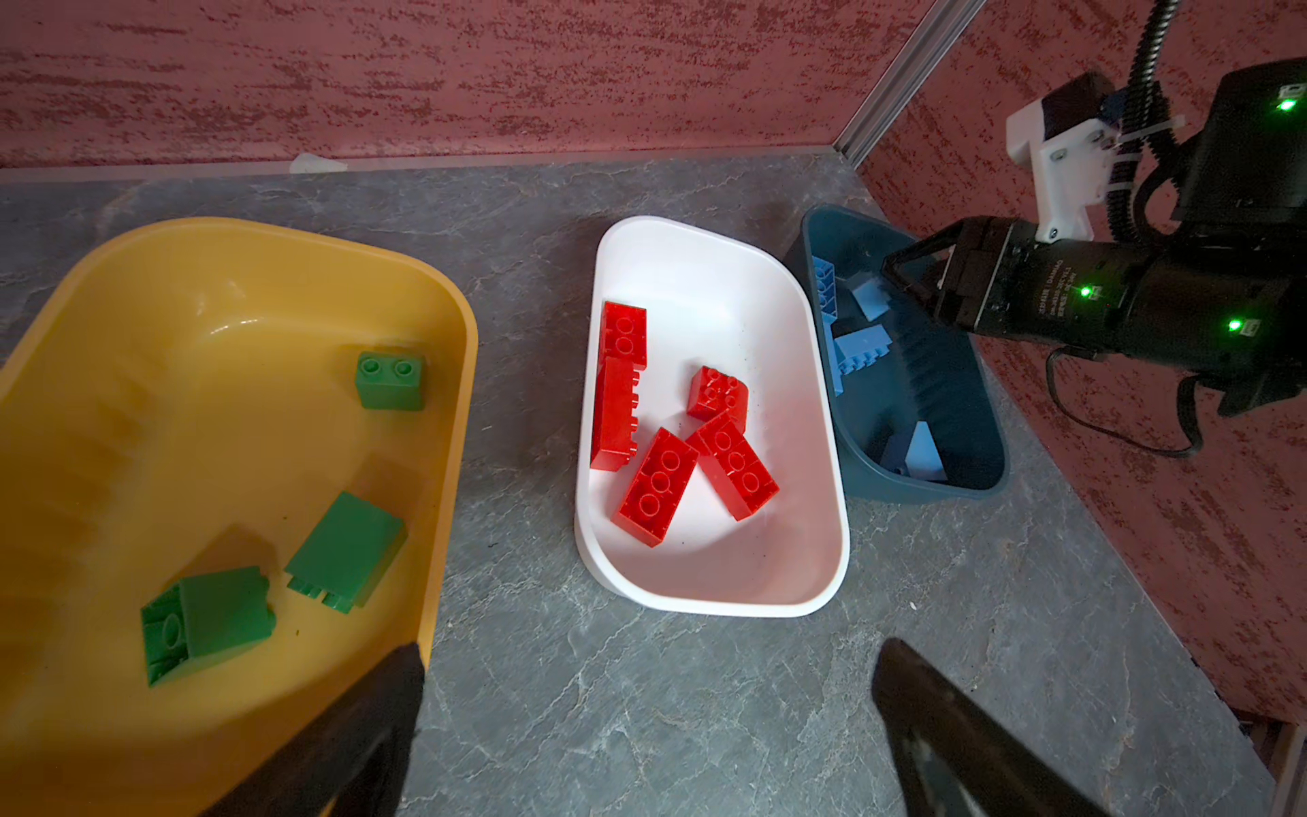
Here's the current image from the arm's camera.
<question>Does the green brick at pixel (342, 559) fit in 1 in of space side to side?</question>
<answer>nope</answer>
<question>Identify whichever of the blue lego at pixel (909, 457) and the yellow container lies farther from the camera.</question>
<answer>the blue lego</answer>
